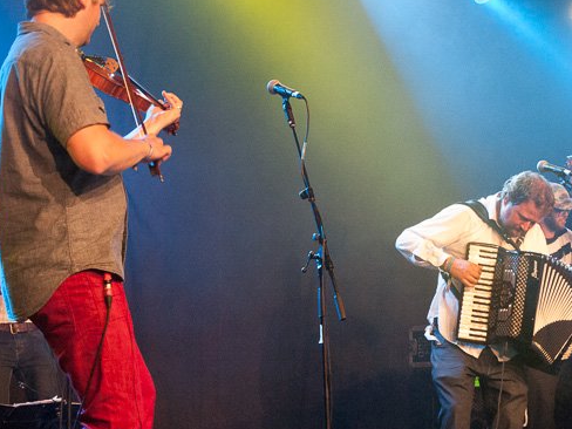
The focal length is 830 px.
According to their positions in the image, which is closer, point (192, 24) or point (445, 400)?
point (445, 400)

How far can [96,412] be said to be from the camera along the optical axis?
2374 millimetres

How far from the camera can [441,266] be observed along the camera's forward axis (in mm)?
4956

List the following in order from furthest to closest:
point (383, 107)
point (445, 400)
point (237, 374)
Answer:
point (383, 107) → point (237, 374) → point (445, 400)

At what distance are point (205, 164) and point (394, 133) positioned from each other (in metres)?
1.90

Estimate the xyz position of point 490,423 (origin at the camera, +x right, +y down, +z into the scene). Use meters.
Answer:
(1.30, 1.33, 5.30)

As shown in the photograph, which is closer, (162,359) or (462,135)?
(162,359)

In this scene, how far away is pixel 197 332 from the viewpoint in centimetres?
594

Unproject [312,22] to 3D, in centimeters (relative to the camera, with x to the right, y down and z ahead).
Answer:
(22, -158, 678)

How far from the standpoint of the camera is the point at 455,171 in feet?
24.6

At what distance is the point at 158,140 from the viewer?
2651 millimetres

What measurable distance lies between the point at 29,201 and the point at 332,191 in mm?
4363

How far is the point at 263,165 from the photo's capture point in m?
6.35

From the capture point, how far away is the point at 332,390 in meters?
6.43

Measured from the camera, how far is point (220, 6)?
626cm

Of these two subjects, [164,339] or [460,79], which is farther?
[460,79]

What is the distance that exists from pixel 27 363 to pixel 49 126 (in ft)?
9.26

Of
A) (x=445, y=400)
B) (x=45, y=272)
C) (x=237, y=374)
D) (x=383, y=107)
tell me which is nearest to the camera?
(x=45, y=272)

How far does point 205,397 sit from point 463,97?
3.70 m

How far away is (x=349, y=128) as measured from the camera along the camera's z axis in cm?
689

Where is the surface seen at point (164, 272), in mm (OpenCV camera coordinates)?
(-860, 411, 5866)

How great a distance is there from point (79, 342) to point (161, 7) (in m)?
4.05

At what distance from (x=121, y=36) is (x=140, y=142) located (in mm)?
3548
